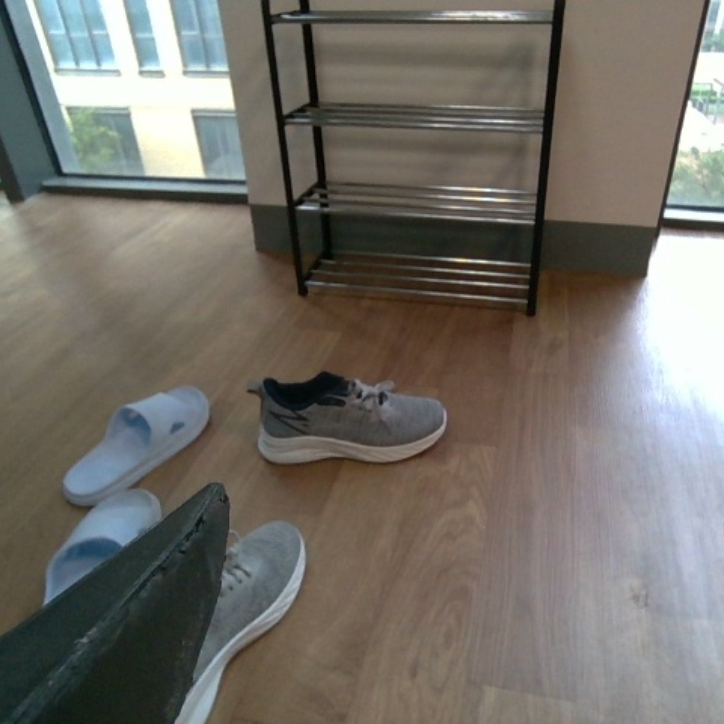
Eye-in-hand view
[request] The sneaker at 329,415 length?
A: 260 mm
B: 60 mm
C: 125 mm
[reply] A
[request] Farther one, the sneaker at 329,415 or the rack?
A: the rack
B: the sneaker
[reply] A
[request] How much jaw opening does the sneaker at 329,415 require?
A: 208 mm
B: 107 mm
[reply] B
